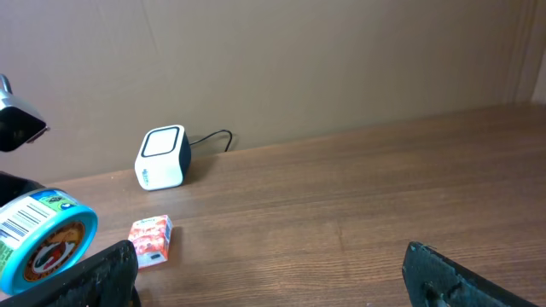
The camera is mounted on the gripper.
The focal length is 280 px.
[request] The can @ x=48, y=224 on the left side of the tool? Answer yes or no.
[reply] yes
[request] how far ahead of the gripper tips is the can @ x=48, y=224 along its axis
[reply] 7.7 centimeters
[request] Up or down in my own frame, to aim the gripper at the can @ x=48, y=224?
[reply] down
